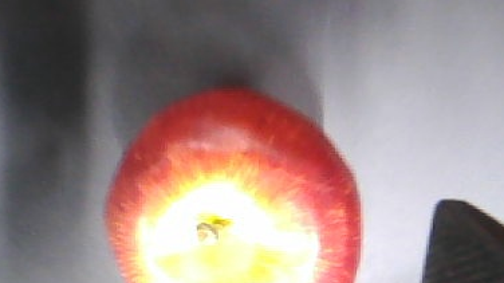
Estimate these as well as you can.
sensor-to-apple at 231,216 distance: 17cm
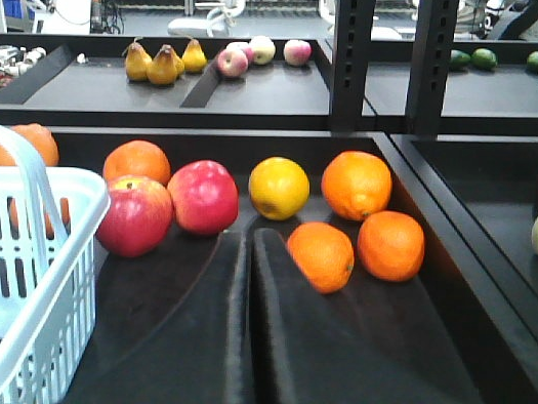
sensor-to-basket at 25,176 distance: 32cm
